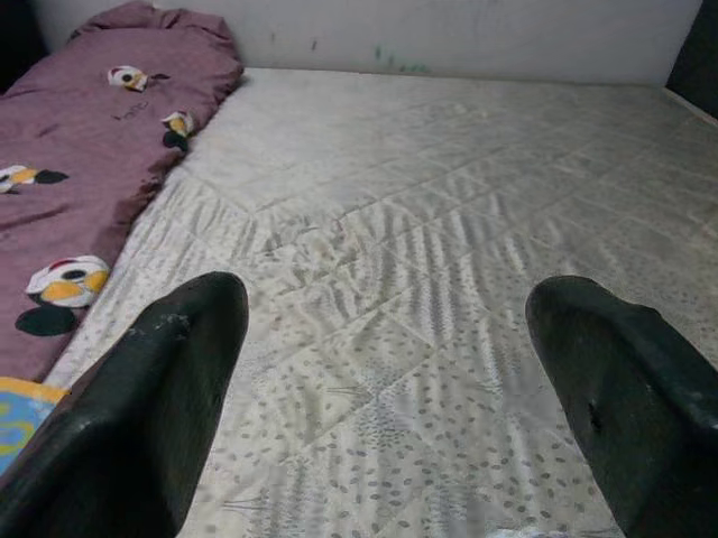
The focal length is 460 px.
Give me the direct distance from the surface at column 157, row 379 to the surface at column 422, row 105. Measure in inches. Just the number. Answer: 45.2
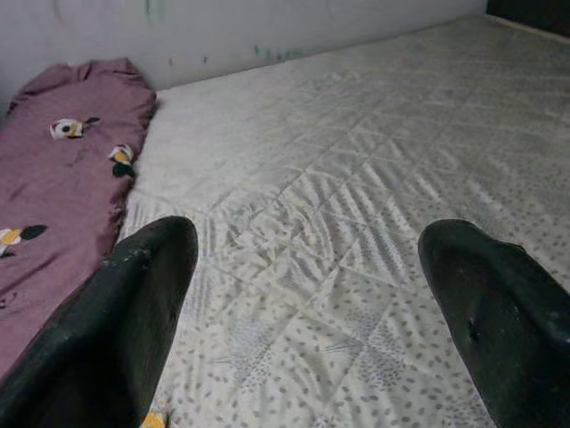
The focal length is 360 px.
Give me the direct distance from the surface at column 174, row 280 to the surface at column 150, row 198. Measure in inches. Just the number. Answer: 28.7
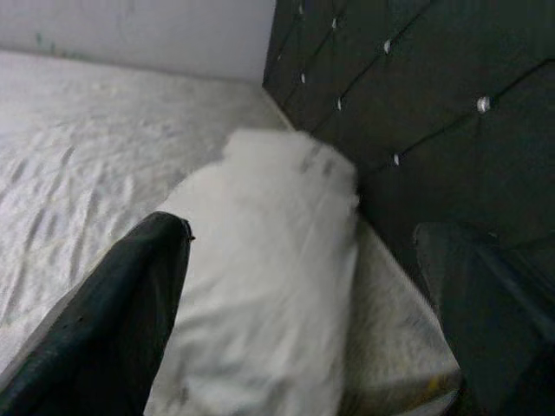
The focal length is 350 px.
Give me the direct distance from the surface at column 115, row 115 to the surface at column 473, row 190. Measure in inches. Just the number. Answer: 36.0
